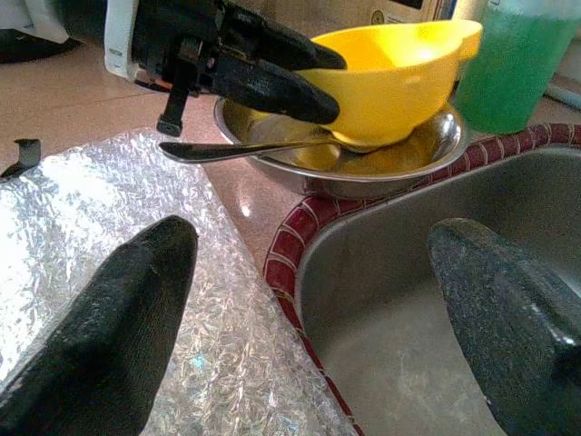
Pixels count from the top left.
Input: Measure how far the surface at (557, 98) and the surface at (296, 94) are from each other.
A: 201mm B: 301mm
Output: B
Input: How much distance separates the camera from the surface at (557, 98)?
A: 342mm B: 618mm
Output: A
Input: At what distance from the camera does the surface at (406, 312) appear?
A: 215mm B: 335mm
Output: B
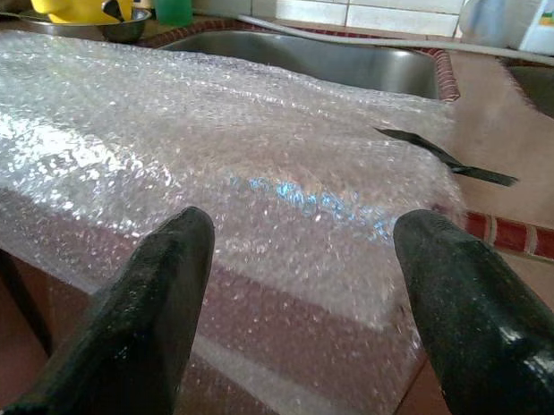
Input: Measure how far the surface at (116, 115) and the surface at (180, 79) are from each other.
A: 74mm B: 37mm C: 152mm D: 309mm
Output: A
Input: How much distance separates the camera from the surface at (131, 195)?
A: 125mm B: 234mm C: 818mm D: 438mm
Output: B
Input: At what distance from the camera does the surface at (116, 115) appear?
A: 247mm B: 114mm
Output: A
